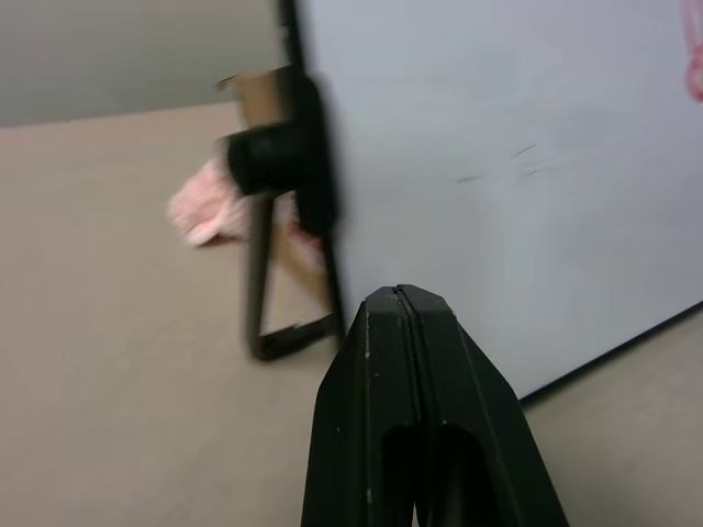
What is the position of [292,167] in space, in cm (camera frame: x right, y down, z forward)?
(-1.3, -2.1, 9.4)

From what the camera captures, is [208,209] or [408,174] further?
[208,209]

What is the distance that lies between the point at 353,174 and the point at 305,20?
3.4 centimetres

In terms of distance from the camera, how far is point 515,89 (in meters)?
0.118

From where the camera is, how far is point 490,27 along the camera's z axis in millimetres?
109

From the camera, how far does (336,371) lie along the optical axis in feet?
0.236

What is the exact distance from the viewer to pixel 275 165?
9.3 cm

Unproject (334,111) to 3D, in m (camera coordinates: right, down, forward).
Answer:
(-0.004, -0.035, 0.097)

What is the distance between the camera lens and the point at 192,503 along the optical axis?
13.7 centimetres

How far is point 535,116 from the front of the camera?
0.403 ft

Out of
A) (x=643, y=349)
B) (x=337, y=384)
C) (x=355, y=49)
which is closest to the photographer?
(x=337, y=384)

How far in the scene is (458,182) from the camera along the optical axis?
0.117 metres

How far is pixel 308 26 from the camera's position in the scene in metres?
0.090

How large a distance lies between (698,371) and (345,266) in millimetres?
167

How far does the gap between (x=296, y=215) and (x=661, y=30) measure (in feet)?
0.436

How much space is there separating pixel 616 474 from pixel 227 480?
0.426ft

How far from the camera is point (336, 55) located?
9.4 centimetres

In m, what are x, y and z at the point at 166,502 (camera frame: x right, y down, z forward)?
(-0.059, 0.077, 0.138)

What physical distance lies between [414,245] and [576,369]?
105 millimetres

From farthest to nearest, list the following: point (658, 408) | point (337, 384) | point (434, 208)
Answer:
point (658, 408)
point (434, 208)
point (337, 384)

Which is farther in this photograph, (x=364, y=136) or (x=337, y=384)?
(x=364, y=136)

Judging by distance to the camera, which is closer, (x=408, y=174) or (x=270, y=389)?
(x=408, y=174)

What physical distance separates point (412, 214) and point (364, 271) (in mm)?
20
